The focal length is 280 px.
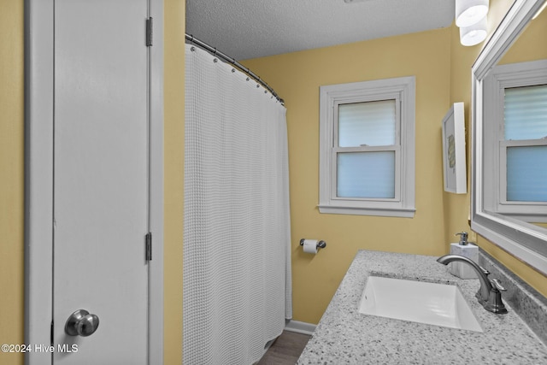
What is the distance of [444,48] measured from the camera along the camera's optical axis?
2162 millimetres

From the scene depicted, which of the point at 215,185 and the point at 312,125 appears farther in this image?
the point at 312,125

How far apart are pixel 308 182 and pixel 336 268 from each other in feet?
2.61

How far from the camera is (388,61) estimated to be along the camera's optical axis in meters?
2.30

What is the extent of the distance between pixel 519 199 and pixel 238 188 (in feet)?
4.33

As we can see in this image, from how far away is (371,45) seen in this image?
2.34 m

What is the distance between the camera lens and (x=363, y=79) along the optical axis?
2.37 m

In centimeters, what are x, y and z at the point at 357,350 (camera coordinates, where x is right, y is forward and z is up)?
(24, 79, -48)

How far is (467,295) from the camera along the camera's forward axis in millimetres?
1171

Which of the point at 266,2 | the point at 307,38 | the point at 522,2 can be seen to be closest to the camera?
the point at 522,2

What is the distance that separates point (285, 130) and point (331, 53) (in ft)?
2.54

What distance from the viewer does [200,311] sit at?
53.7 inches

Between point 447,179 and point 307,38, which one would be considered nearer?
point 447,179

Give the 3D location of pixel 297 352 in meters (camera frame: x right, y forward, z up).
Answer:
(0.19, 2.23, -1.35)

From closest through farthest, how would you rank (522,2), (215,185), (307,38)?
(522,2) < (215,185) < (307,38)

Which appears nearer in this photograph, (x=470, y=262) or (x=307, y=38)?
(x=470, y=262)

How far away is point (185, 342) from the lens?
127 cm

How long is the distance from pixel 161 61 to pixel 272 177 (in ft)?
4.27

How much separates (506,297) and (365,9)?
1.87 meters

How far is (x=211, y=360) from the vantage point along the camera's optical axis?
4.69 feet

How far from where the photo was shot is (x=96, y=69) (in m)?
0.84

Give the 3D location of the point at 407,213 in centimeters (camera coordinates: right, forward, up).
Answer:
(107, 225, -25)

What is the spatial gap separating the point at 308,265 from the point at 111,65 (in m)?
2.18
